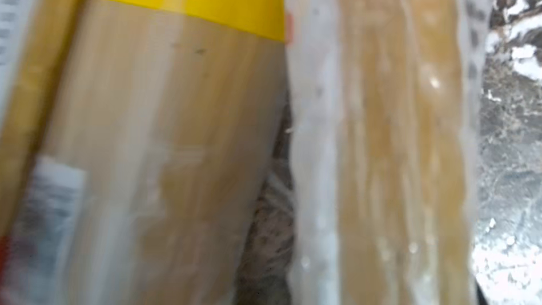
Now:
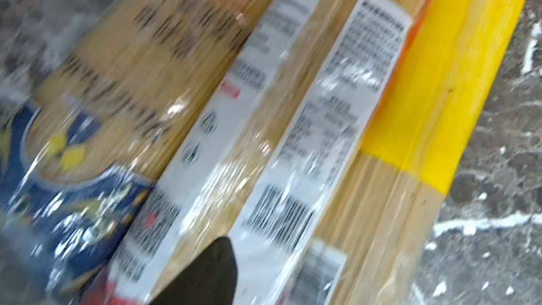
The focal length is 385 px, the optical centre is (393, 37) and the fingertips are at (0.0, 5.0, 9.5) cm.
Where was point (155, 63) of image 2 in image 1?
out of view
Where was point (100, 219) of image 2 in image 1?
out of view
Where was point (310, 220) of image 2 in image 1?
out of view
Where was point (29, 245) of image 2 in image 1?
out of view
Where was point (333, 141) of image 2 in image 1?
out of view
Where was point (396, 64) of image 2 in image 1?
out of view
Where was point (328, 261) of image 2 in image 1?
[57, 187]
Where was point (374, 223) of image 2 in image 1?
[120, 109]
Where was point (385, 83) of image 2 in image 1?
out of view
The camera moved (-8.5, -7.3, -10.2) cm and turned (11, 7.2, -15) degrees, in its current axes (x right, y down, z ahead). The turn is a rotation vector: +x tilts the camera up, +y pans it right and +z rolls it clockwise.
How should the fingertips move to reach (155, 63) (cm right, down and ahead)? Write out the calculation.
Same point in image 1: out of view, so can't triangulate
Depth ≈ 19.4 cm
Right of the camera = (x − centre x) × depth / focal length = (155 − 393) × 19.4 / 385 = -12.0 cm
Down from the camera = (y − centre y) × depth / focal length = (63 − 37) × 19.4 / 385 = 1.3 cm
From the fingertips = (right, down, depth) − fingertips = (-12.0, 1.3, 19.4) − (0.0, 5.0, 9.5) = (-12.0, -3.7, 9.9) cm
Would closing now pinch that exact spot? no
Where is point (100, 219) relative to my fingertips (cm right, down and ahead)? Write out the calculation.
Same point in image 1: out of view, so can't triangulate
Depth ≈ 17.6 cm
Right of the camera ≈ -13.4 cm
Down from the camera ≈ 7.8 cm
From the fingertips = (right, down, depth) − fingertips = (-13.4, 7.8, 17.6) − (0.0, 5.0, 9.5) = (-13.4, 2.8, 8.1) cm
Would closing now pinch that exact spot? no
